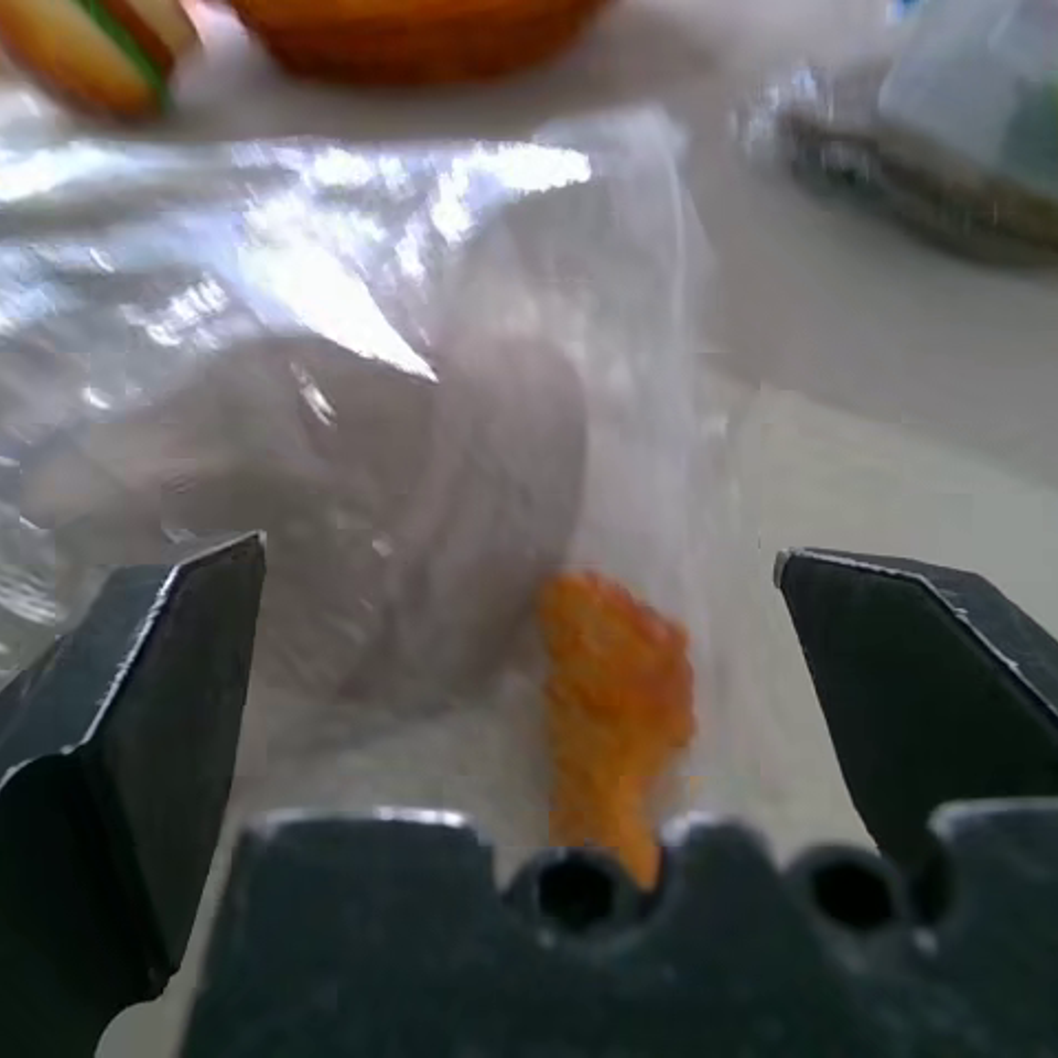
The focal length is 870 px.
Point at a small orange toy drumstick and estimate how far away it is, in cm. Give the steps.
Pixel: (594, 765)
Opposite edges: (550, 732), (693, 725)
Size in the image = √((693 - 550)² + (732 - 725)²) = 143 px
Actual size ≈ 2.5 cm
Depth = focal length · actual size / size in the image = 870 · 2.5 / 143 = 15.2 cm
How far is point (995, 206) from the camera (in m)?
0.257
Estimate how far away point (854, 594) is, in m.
0.087
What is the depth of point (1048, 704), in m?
0.062
